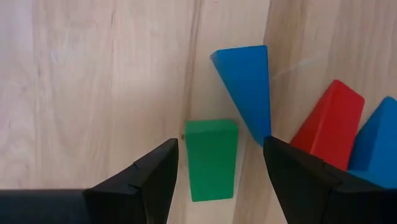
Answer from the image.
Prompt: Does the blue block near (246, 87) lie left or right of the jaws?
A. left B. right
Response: B.

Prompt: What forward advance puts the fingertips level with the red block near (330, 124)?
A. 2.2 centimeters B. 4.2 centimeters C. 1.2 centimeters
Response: A.

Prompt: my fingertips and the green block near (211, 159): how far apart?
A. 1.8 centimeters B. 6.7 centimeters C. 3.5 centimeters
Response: A.

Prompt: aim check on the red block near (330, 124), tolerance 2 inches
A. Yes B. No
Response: B.

